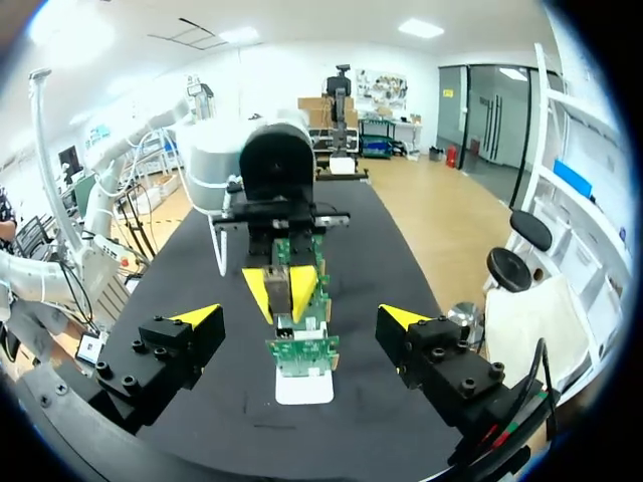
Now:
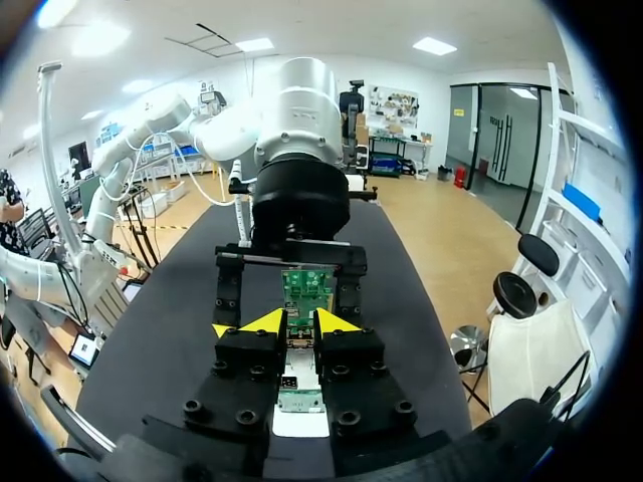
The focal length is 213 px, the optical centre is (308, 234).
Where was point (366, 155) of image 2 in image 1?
[356, 138]
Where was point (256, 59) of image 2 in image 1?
[241, 49]
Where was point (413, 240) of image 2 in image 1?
[406, 220]
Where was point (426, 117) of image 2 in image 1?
[415, 99]
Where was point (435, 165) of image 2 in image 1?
[426, 146]
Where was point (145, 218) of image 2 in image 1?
[140, 214]
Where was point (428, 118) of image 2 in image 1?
[417, 100]
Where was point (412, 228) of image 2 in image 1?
[405, 208]
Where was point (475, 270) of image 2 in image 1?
[469, 248]
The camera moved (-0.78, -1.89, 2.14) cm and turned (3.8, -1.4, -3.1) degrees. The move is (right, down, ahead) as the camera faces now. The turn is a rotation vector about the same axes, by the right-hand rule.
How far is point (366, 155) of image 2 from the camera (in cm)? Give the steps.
Same point in image 1: (356, 138)
Lens distortion: too large to triangulate
Depth ~ 319.0 cm
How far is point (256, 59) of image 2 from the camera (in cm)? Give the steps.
Same point in image 1: (241, 49)
Lens distortion: too large to triangulate
Depth ~ 281.5 cm
